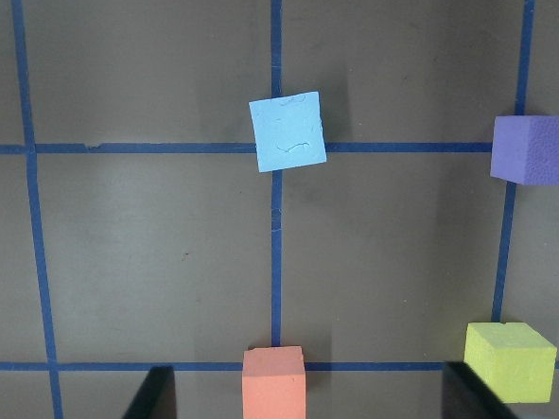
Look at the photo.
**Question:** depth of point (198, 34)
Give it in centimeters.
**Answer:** Maybe 41.4 centimeters.

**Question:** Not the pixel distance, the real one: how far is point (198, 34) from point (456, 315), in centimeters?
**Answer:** Somewhere around 38.8 centimeters.

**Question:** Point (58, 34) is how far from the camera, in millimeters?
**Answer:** About 412 millimeters.

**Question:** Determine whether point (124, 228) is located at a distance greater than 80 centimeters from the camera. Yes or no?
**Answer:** no

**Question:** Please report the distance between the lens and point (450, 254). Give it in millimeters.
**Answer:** That's 458 millimeters.

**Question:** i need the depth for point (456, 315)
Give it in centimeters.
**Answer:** It's about 47.1 centimeters away.

